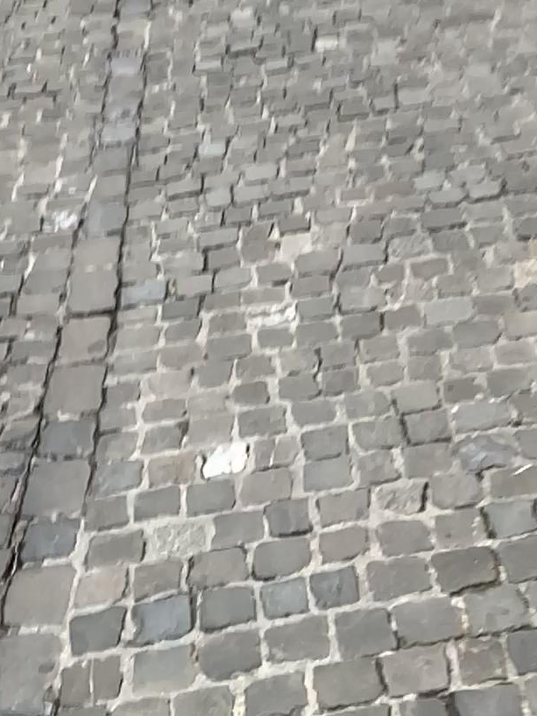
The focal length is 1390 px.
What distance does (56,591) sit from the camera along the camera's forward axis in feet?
8.12

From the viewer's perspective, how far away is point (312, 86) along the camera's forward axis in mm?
4155

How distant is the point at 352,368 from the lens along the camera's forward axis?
9.52 feet

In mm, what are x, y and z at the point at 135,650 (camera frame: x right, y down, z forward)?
(-211, 462, 2321)

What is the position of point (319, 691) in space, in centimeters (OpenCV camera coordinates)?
(8, 49, 218)

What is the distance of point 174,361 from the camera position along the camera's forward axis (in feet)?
9.87

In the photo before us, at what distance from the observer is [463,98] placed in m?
3.95

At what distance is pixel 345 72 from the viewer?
4.21m

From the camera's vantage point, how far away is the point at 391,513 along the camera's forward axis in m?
2.49

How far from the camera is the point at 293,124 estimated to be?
3934 mm

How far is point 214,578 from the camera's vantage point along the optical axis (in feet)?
7.96
